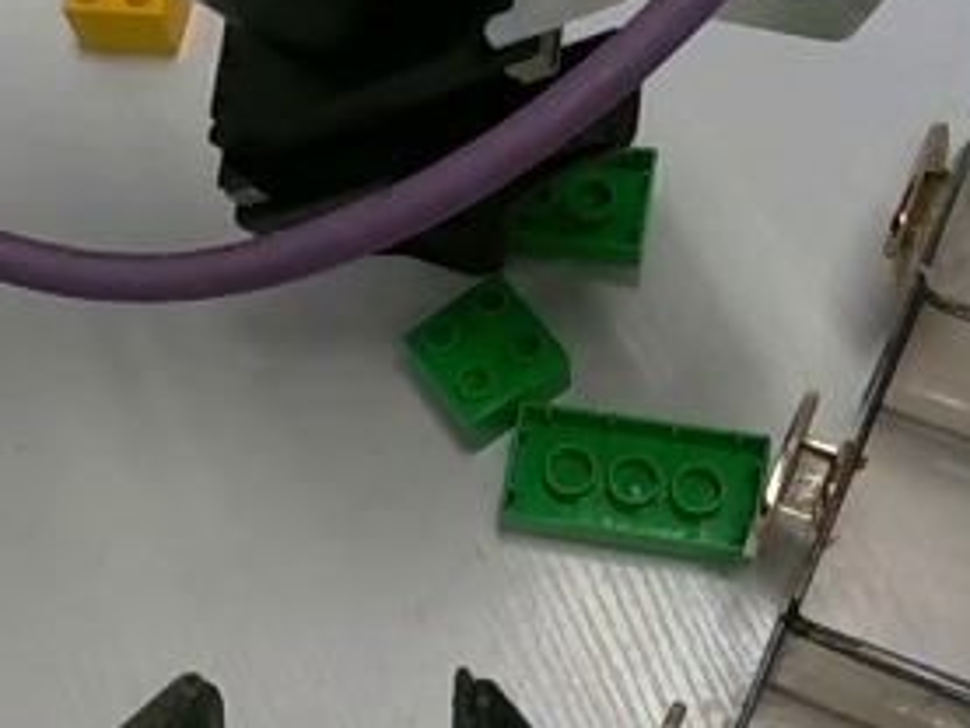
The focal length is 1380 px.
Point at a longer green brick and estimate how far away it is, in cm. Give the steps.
Position in the image: (597, 477)
Edges: (625, 549), (644, 421)
Apparent span = sqrt((644 - 625)**2 + (549 - 421)**2) = 129 px
Actual span ~ 3.4 cm
Depth = focal length * actual span / apparent span = 1380 * 3.4 / 129 = 36.4 cm
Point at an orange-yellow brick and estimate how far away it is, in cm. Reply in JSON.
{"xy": [124, 12], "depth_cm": 40.0}
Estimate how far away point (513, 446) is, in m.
0.350
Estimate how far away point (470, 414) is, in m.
0.347
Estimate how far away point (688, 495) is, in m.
0.344
